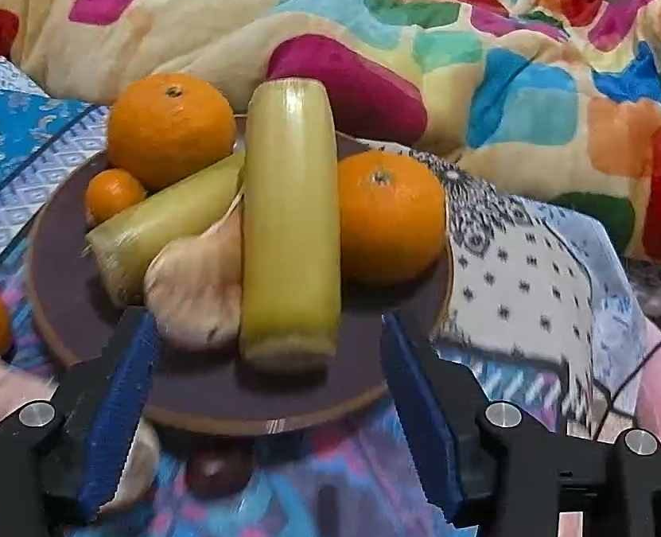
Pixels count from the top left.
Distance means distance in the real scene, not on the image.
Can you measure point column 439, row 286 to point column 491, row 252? 2.2 inches
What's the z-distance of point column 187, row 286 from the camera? 6.6 inches
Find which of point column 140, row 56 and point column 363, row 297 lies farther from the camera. Point column 140, row 56
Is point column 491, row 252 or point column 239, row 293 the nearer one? Point column 239, row 293
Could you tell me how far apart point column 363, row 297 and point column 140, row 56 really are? 15.7 inches
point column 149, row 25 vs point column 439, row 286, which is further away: Point column 149, row 25
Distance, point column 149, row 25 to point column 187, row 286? 16.9 inches
